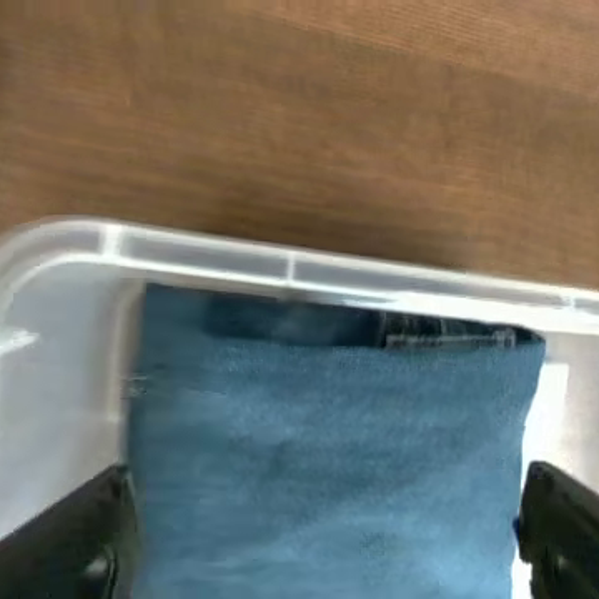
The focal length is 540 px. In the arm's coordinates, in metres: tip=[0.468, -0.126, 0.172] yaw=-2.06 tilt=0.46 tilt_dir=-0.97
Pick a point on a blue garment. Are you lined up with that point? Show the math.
Blue garment: pixel (326, 416)
Where the gripper would land: (272, 381)
Offset right in the image ≈ 0.020 m
Offset up in the image ≈ -0.014 m
Image right, in the arm's axes = (cos(yaw), sin(yaw)) = (cos(-2.06), sin(-2.06)) = (-0.470, -0.883)
Image up, in the arm's axes = (-sin(yaw), cos(yaw)) = (0.883, -0.470)
Move = offset right · image right + offset up · image up = 0.020 · (-0.470, -0.883) + (-0.014) · (0.883, -0.470) = (-0.022, -0.011) m
Target = tip + move = (0.468, -0.126) + (-0.022, -0.011) = (0.446, -0.137) m
Distance to move = √((-0.022)² + (-0.011)²) = 0.025 m
Lined up (within 0.02 m)? 0.025 ≥ 0.02, so no
